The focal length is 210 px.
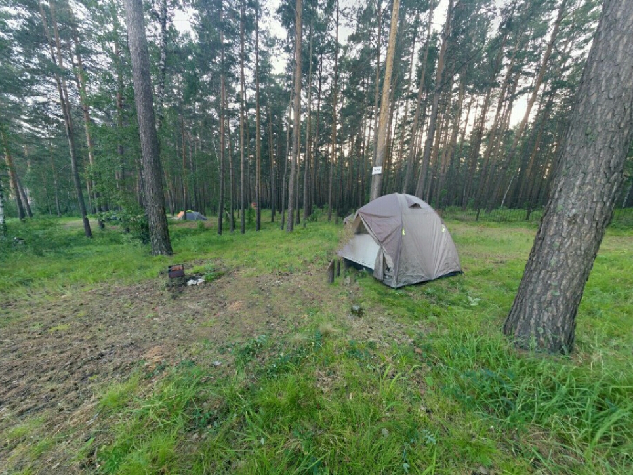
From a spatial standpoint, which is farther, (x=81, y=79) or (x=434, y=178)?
(x=434, y=178)

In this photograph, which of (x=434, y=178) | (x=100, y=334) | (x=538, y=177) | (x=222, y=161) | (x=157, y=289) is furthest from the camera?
(x=538, y=177)

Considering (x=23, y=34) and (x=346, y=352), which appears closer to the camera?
(x=346, y=352)

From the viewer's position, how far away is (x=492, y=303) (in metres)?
3.56

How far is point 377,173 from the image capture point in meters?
6.35

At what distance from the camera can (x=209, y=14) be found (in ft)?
31.2

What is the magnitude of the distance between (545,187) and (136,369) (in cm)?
2733

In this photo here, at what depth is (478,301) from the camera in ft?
12.1

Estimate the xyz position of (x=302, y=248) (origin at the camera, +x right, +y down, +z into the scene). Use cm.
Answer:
(-49, 40, 808)

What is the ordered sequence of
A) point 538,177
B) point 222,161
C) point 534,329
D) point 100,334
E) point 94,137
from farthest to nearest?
1. point 538,177
2. point 222,161
3. point 94,137
4. point 100,334
5. point 534,329

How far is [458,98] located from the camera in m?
15.6

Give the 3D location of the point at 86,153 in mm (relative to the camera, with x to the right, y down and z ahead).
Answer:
(-18934, -6944, 18175)

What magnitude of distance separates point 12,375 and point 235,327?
7.58 feet

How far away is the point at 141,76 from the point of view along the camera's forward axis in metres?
6.04

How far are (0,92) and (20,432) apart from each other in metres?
15.6

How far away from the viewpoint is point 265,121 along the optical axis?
55.7 ft

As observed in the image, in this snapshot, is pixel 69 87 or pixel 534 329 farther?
pixel 69 87

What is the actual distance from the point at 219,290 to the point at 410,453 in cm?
429

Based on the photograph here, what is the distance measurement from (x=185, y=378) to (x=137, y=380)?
1.69 ft

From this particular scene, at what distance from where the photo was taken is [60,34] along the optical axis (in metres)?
9.45

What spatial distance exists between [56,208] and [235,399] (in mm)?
35967

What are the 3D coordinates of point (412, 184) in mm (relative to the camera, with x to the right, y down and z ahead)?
(10122, -5551, 22163)

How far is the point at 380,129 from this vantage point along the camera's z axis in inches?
248
